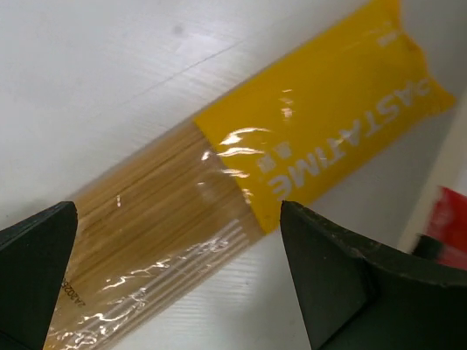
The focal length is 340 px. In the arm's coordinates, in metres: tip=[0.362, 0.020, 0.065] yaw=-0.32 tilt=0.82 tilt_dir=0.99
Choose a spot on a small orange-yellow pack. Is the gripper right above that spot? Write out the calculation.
Small orange-yellow pack: pixel (199, 194)
Spot straight below the gripper: (161, 195)
Gap right in the picture ≈ 0.021 m
Gap up in the picture ≈ 0.000 m
Picture right, in the arm's axes = (cos(yaw), sin(yaw)) = (cos(-0.32), sin(-0.32)) = (0.949, -0.315)
Picture up, in the arm's axes = (-sin(yaw), cos(yaw)) = (0.315, 0.949)
Move = gap right * picture right + gap up * picture up = 0.021 * (0.949, -0.315) + 0.000 * (0.315, 0.949) = (0.020, -0.007) m
Goal = tip + move = (0.362, 0.020) + (0.020, -0.007) = (0.382, 0.013) m
Length of the move = sqrt(0.020^2 + (-0.007)^2) = 0.021 m
Lined up (within 0.02 m)? 0.021 >= 0.02, so no
